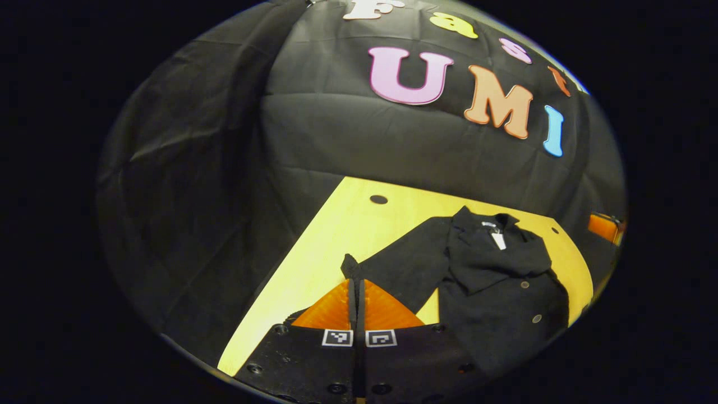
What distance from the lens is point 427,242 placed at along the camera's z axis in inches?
13.25

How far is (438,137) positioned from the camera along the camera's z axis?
54.1 cm

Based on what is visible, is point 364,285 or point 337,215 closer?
point 364,285

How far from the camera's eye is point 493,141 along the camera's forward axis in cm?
48.9

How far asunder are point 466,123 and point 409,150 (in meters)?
0.256

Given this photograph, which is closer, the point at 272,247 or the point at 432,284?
the point at 432,284

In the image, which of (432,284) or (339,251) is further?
(339,251)

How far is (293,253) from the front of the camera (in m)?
0.276

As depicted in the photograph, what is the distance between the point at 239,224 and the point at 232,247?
0.099 meters

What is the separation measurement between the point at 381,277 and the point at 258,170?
0.669 m

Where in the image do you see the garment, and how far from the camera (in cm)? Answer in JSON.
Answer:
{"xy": [493, 280], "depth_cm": 22.4}

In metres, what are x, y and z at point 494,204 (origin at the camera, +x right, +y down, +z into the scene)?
(0.594, 0.001, 0.613)

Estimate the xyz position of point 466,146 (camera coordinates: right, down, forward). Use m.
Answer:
(0.393, -0.241, 0.532)

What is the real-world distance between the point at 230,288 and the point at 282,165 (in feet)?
1.990

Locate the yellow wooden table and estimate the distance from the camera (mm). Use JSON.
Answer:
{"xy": [314, 253], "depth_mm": 285}

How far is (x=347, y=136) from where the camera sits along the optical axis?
23.54 inches

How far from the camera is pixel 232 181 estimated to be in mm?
483

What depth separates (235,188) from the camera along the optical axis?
502 mm

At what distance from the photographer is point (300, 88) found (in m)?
0.522
